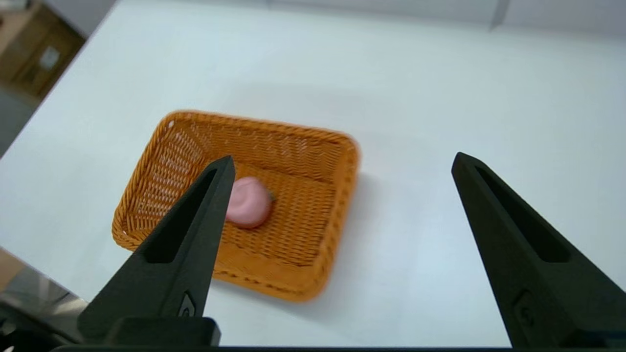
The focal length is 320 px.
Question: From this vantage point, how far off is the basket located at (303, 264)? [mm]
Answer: 396 mm.

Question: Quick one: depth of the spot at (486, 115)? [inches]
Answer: 16.4 in.

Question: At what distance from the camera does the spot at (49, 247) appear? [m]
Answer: 0.521 m.

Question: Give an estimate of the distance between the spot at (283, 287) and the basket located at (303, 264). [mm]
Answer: 77 mm.

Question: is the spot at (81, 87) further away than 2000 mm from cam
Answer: No.

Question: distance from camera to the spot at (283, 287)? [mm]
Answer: 320 mm.

